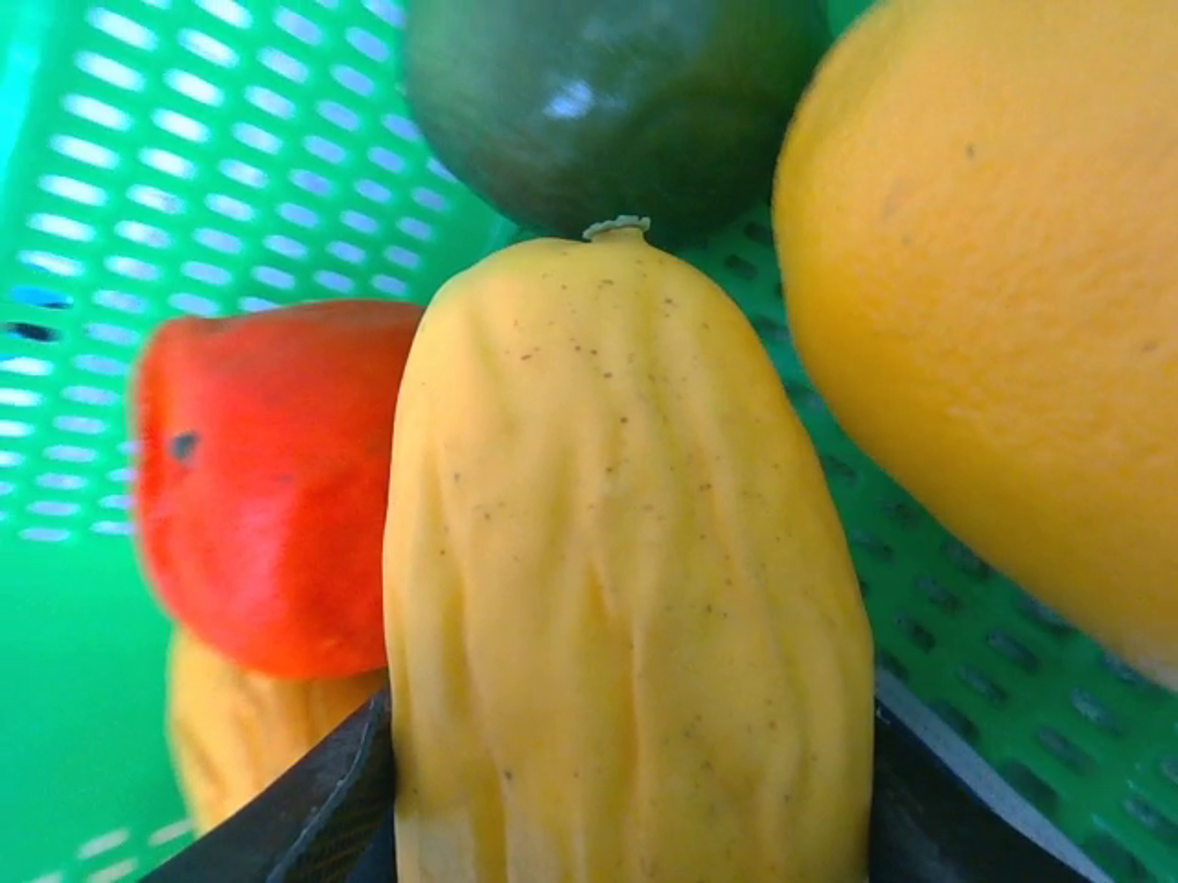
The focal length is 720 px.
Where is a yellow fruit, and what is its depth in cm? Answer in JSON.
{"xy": [628, 635], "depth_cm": 6.8}
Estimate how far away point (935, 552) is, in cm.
10.7
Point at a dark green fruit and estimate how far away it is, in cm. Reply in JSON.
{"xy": [578, 111], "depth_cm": 9.4}
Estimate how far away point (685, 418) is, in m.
0.074
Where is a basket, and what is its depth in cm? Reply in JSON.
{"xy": [214, 157], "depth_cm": 13.5}
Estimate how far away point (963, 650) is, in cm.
10.4
